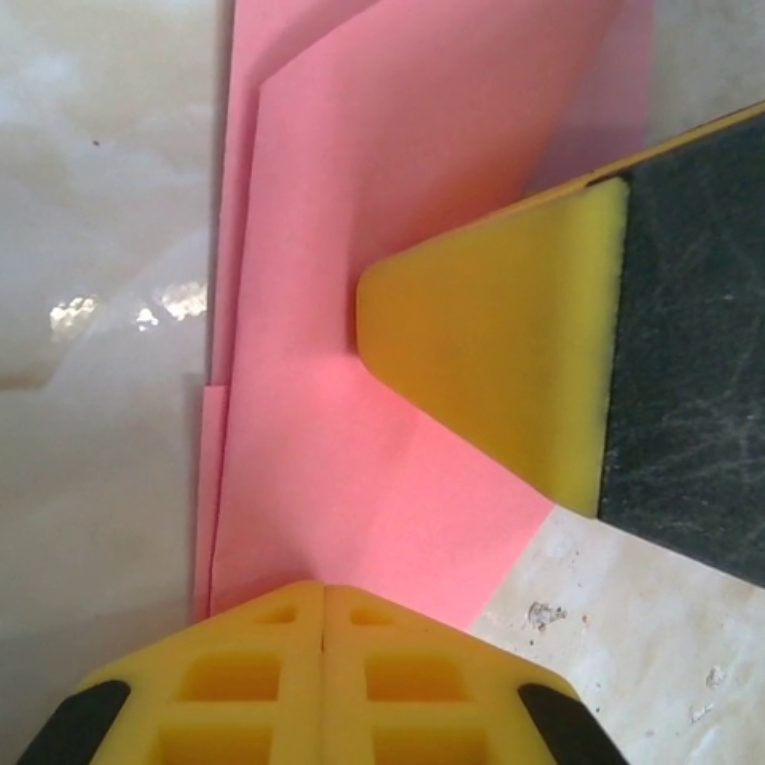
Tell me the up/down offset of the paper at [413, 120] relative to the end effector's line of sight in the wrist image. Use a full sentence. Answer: On the wrist cam picture, the paper at [413, 120] is away from where the fingers aim, vertically, by 2.6 inches up.
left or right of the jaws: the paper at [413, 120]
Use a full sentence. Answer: The side of the gripper that the paper at [413, 120] is on is the right.
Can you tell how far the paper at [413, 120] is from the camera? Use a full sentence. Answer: From where the picture was taken, the paper at [413, 120] is about 3.8 inches away.
